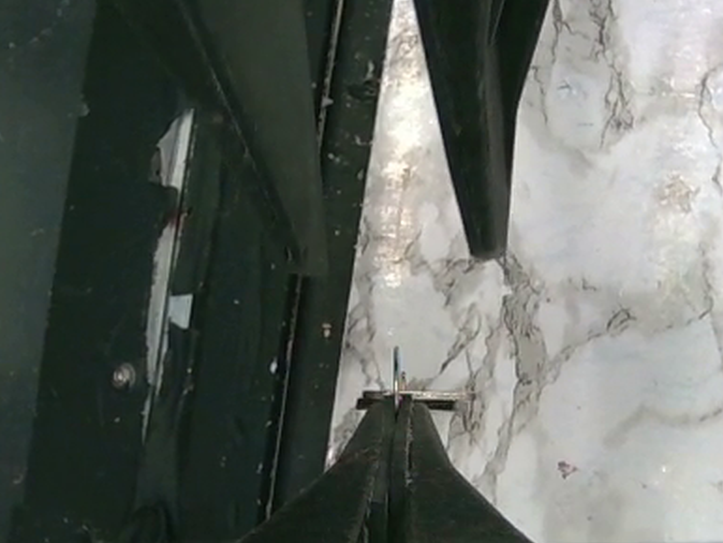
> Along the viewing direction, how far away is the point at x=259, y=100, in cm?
12.9 centimetres
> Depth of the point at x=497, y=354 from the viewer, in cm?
32.4 centimetres
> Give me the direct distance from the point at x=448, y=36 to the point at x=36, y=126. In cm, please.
34.5 centimetres
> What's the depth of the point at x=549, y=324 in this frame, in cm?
32.0 centimetres
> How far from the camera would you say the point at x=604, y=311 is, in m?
0.315 metres
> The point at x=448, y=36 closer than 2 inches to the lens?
no
